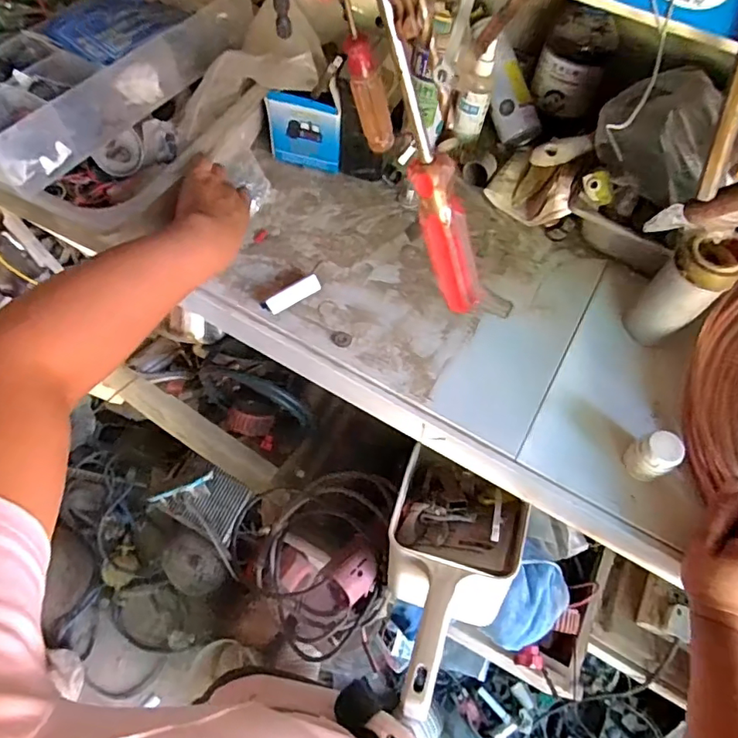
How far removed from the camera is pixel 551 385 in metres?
0.528

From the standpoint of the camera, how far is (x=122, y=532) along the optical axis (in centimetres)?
131.8

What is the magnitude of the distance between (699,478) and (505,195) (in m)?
0.372

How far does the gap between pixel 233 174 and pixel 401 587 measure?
52.6cm

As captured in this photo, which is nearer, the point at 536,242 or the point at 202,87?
the point at 202,87

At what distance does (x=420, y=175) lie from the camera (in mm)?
240

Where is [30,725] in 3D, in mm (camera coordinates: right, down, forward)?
(-116, 122, 180)

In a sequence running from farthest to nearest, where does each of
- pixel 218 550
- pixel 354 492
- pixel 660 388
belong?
pixel 218 550
pixel 354 492
pixel 660 388

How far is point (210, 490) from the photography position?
1.187 meters

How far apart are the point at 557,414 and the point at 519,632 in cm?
29.5

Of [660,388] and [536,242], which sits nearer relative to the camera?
[660,388]

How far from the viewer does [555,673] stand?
67.1 cm

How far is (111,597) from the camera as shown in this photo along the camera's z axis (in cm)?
128.0

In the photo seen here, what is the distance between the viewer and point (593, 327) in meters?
0.562

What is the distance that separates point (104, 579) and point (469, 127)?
1277 mm

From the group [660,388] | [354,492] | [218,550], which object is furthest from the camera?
[218,550]

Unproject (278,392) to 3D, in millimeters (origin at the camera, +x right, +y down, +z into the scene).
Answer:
(-134, 35, 773)

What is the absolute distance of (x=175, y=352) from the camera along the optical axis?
2.956 feet

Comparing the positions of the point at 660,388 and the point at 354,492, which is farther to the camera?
the point at 354,492

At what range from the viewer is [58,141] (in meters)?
0.451

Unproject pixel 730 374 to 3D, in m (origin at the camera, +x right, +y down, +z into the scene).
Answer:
(0.351, 0.005, 0.510)

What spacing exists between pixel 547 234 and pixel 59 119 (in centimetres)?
50.8

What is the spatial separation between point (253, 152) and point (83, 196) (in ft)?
0.670
